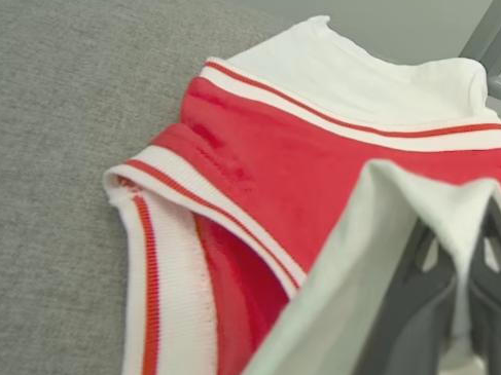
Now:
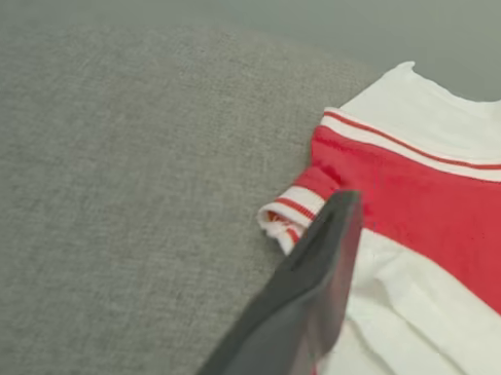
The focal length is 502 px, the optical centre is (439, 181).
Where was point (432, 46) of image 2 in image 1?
[366, 6]
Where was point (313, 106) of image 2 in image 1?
[197, 56]
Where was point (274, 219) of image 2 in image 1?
[121, 184]
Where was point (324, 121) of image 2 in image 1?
[204, 73]
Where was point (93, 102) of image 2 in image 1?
out of view
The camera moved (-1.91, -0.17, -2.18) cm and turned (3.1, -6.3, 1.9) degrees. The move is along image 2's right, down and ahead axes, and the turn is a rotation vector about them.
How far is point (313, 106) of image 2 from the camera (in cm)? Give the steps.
Same point in image 1: (197, 56)
Lens distortion: small
Corrected for the turn = (197, 56) rotated by (-3.1, 6.3, -1.9) degrees = (261, 96)
Disparity in x = 261 - 313 = -52 px
Pixels from centre = 261 - 439 = -178 px
Depth = (focal length * move right - pixels from centre * move ahead) / disparity = (502 * (-1.91) - (-178) * (-2.18)) / (-52) = (-958.82 - 388.04) / (-52) = -1346.86 / (-52) = 25.9 cm
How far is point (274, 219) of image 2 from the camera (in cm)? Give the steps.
Same point in image 1: (121, 184)
Lens distortion: small
Corrected for the turn = (121, 184) rotated by (-3.1, 6.3, -1.9) degrees = (194, 219)
Disparity in x = 194 - 274 = -80 px
Pixels from centre = 194 - 439 = -245 px
Depth = (focal length * move right - pixels from centre * move ahead) / disparity = (502 * (-1.91) - (-245) * (-2.18)) / (-80) = (-958.82 - 534.1) / (-80) = -1492.92 / (-80) = 18.7 cm
